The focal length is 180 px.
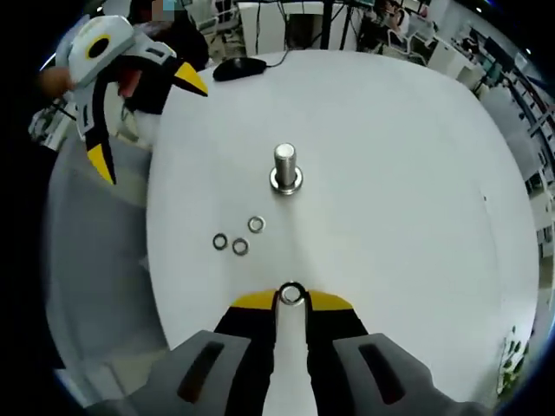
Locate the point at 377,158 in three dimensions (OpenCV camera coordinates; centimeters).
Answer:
(12.9, -7.4, 22.1)

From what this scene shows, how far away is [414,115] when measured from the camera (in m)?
0.251

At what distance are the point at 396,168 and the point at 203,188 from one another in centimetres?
26.1

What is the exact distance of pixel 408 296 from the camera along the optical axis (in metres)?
0.166

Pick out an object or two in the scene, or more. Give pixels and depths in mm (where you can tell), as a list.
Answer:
- large upright bolt [285, 169]: 163 mm
- small washer [292, 295]

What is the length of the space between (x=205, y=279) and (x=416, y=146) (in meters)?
0.358

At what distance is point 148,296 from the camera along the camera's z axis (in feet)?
0.593

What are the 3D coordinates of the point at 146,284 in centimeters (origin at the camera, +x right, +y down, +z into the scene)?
(-18.8, 10.0, 18.6)

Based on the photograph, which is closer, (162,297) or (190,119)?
(162,297)

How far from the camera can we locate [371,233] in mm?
192

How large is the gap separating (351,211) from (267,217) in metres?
0.096

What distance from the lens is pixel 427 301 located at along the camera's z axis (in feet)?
0.527

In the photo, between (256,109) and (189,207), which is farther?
(256,109)

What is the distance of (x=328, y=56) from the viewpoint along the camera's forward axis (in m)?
0.316

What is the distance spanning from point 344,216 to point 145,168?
31.5cm

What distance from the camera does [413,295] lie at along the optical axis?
0.544 feet

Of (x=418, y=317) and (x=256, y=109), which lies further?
(x=256, y=109)

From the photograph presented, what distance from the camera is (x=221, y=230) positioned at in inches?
7.88
